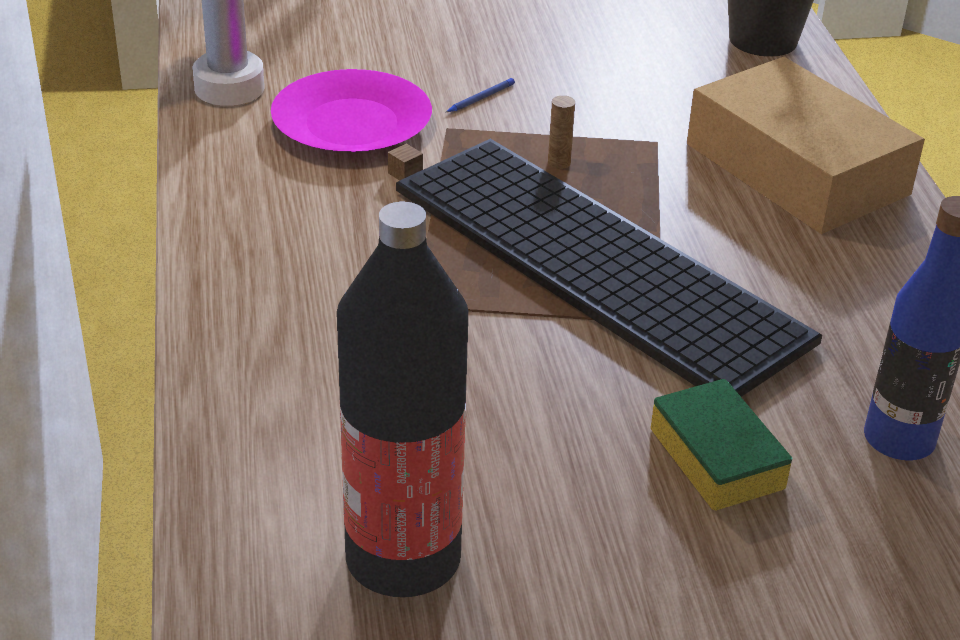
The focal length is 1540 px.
the cylinder near (561, 131) or the sponge near (720, 444) nearer camera - The sponge
camera proximity point (445, 524) vs the pen near (481, 95) - Point (445, 524)
the block near (404, 162) depth value - 5.1 ft
depth gap point (314, 131) vs point (933, 420) - 1.3 ft
point (536, 21) range from camera - 6.1 ft
point (373, 325) vs point (129, 407) farther - Point (129, 407)
